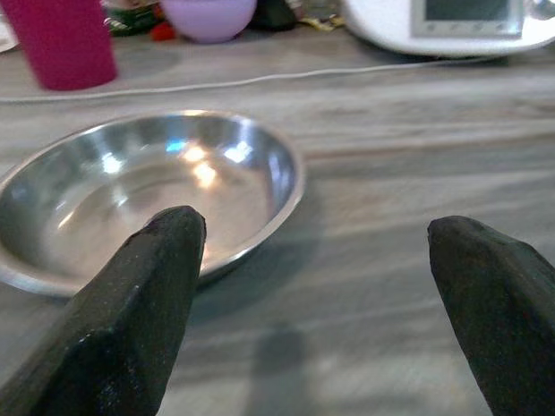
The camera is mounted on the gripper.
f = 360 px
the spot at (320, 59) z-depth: 435 millimeters
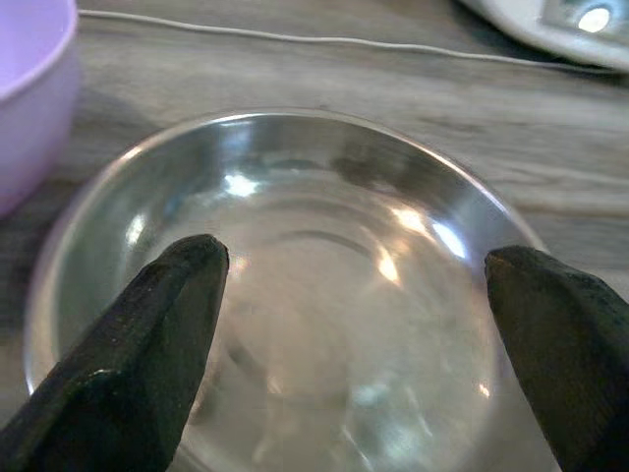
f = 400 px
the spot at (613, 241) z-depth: 205 millimeters
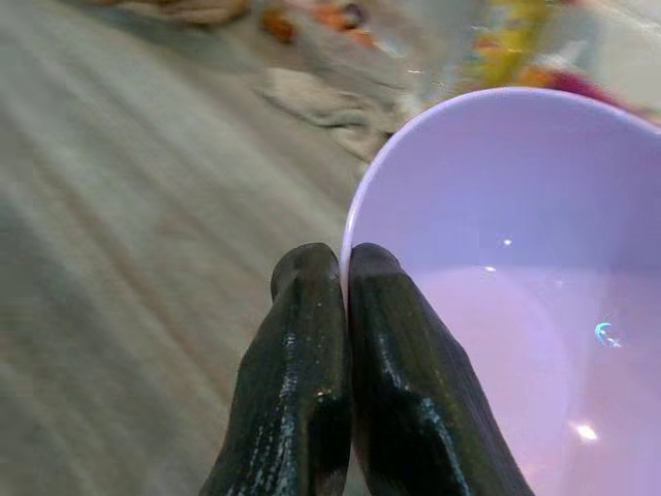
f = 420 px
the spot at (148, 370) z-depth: 179 millimeters
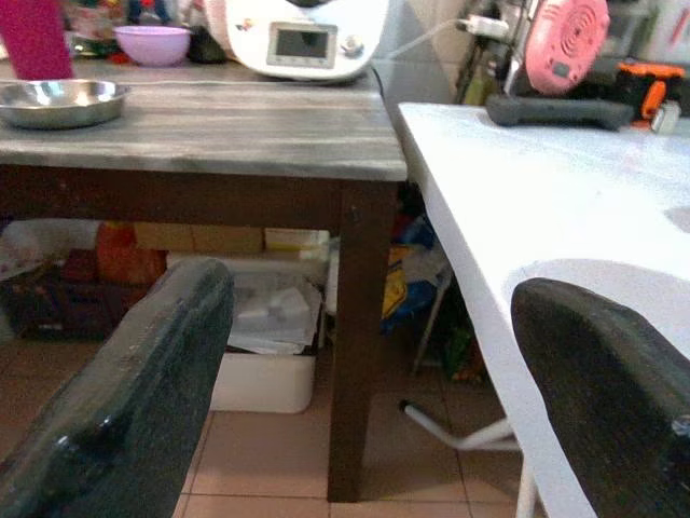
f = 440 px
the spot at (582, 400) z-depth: 77 millimeters
